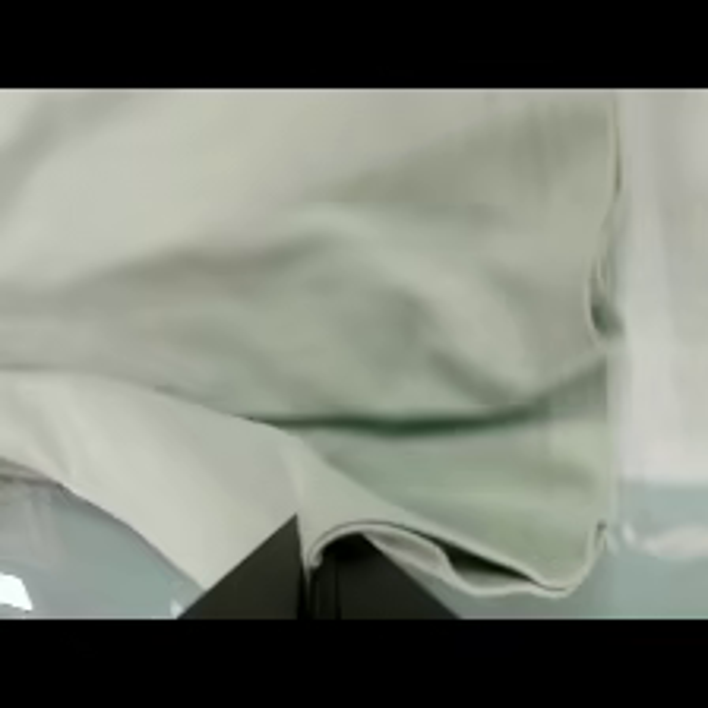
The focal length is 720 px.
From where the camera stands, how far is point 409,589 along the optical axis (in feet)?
0.476

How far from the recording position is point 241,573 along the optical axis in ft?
0.505

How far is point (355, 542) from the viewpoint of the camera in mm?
173

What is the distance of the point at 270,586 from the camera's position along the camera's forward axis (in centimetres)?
14.5

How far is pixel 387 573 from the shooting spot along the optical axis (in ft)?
0.502
